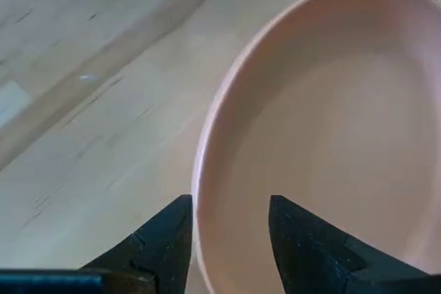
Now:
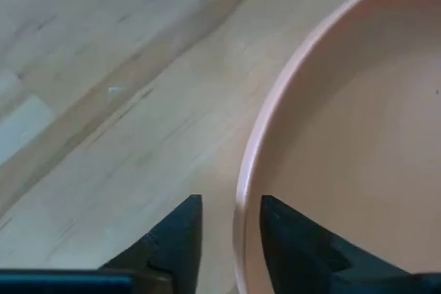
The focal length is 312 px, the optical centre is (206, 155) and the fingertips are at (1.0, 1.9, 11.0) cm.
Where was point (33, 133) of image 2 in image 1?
[11, 113]
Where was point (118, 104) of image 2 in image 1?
[90, 90]
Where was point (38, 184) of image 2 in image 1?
[15, 161]
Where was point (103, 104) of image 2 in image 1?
[75, 90]
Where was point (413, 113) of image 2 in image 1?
[355, 109]
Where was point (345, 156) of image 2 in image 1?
[292, 145]
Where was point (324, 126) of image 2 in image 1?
[271, 117]
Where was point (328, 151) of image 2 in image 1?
[275, 141]
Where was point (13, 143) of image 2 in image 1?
out of view
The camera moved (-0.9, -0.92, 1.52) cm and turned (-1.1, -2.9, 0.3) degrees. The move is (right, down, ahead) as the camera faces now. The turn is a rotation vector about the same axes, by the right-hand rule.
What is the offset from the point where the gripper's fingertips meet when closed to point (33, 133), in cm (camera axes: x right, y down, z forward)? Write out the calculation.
Match in image 1: (11, 113)
Lens distortion: small
Corrected for the turn = (11, 113) rotated by (1.1, 2.9, -0.3) degrees = (32, 109)
Shift in y = 109 − 133 = -24 px
Pixels from centre = 109 − 155 = -46 px
Depth = (focal length × move down − pixels from centre × move ahead) ÷ shift = (312 × (-0.92) − (-46) × 1.52) ÷ (-24) = (-287.04 − (-69.92)) ÷ (-24) = -217.12 ÷ (-24) = 9.0 cm
Right of the camera = (x − centre x) × depth ÷ focal length = (33 − 206) × 9.0 ÷ 312 = -5.0 cm
Down from the camera = (y − centre y) × depth ÷ focal length = (133 − 155) × 9.0 ÷ 312 = -0.6 cm
From the fingertips = (right, down, depth) − fingertips = (-5.0, -0.6, 9.0) − (1.0, 1.9, 11.0) = (-6.0, -2.5, -2.0) cm
If I closed now, would that point be between the fingertips? no
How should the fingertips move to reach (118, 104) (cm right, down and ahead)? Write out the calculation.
Match in image 1: (90, 90)
Lens distortion: small
Corrected for the turn = (90, 90) rotated by (1.1, 2.9, -0.3) degrees = (107, 85)
Shift in y = 85 − 104 = -19 px
Pixels from centre = 85 − 155 = -70 px
Depth = (focal length × move down − pixels from centre × move ahead) ÷ shift = (312 × (-0.92) − (-70) × 1.52) ÷ (-19) = (-287.04 − (-106.4)) ÷ (-19) = -180.64 ÷ (-19) = 9.5 cm
Right of the camera = (x − centre x) × depth ÷ focal length = (118 − 206) × 9.5 ÷ 312 = -2.7 cm
Down from the camera = (y − centre y) × depth ÷ focal length = (104 − 155) × 9.5 ÷ 312 = -1.6 cm
From the fingertips = (right, down, depth) − fingertips = (-2.7, -1.6, 9.5) − (1.0, 1.9, 11.0) = (-3.7, -3.5, -1.5) cm
If I closed now, would that point be between the fingertips? no
